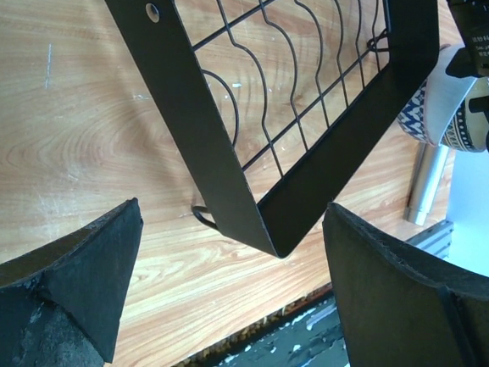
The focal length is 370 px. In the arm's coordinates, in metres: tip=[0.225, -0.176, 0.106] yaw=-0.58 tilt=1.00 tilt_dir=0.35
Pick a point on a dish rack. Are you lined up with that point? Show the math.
Dish rack: at (254, 7)
Where the gripper would land if lowered vertically: (119, 176)
Error right in the picture ≈ 0.109 m
Error up in the picture ≈ 0.116 m
Picture right, in the arm's axes = (cos(yaw), sin(yaw)) = (cos(-0.58), sin(-0.58)) = (0.836, -0.548)
Picture up, in the arm's axes = (-sin(yaw), cos(yaw)) = (0.548, 0.836)
Move = error right * picture right + error up * picture up = 0.109 * (0.836, -0.548) + 0.116 * (0.548, 0.836) = (0.155, 0.037) m
New position = tip + move = (0.225, -0.176) + (0.155, 0.037) = (0.380, -0.139) m
Length of the move = sqrt(0.155^2 + 0.037^2) = 0.159 m
Lined up (within 0.02 m)? 0.159 >= 0.02, so no
